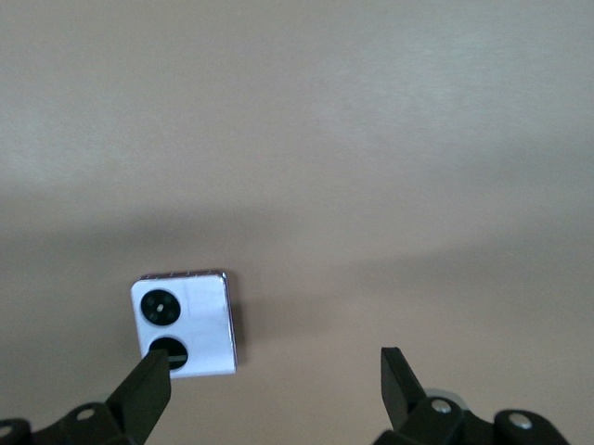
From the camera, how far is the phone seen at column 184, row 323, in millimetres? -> 275 mm.
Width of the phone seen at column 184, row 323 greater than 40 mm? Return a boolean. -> True
